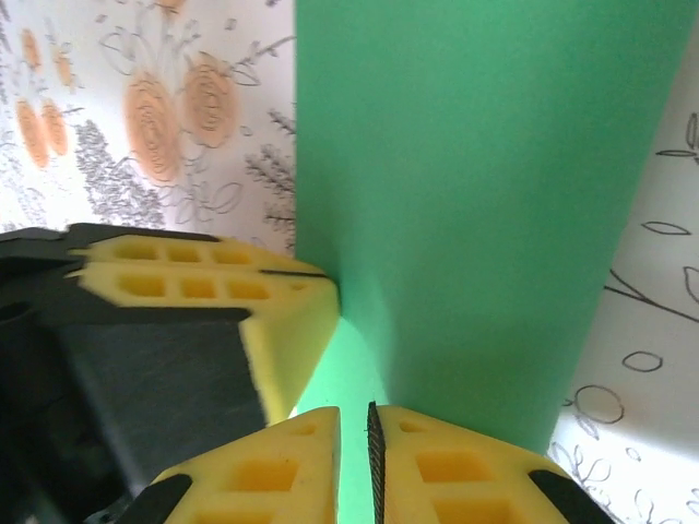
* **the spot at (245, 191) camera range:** 5.6 in
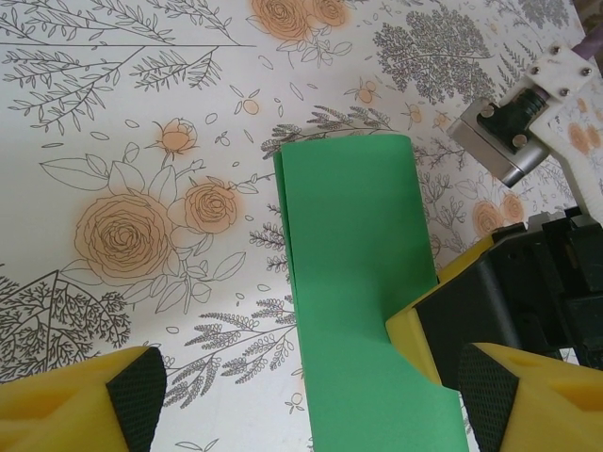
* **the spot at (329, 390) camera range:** 7.5 in
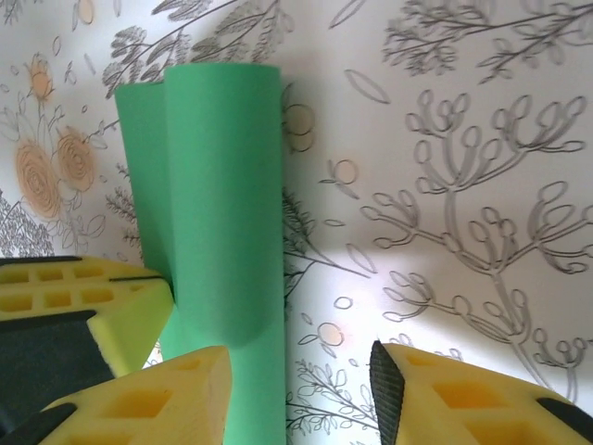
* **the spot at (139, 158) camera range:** 5.5 in
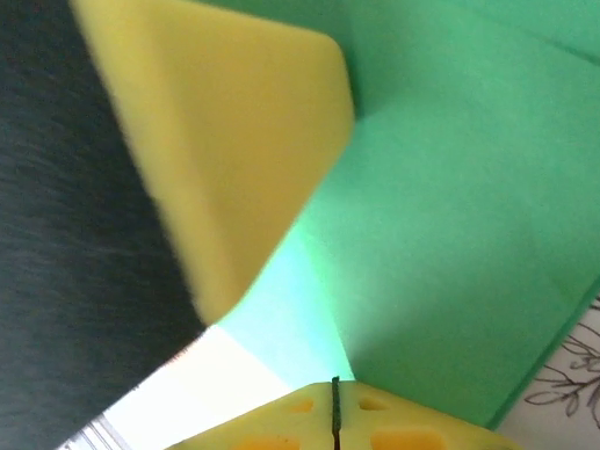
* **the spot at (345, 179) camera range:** 3.1 in
